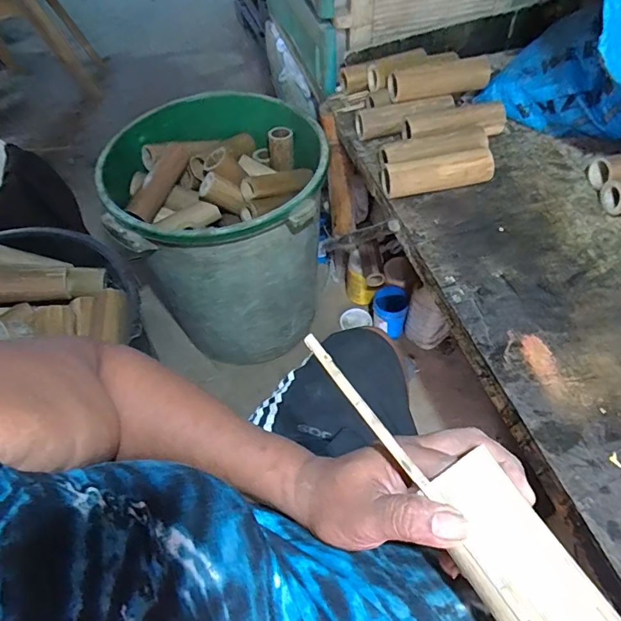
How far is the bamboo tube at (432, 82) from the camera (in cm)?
87.5
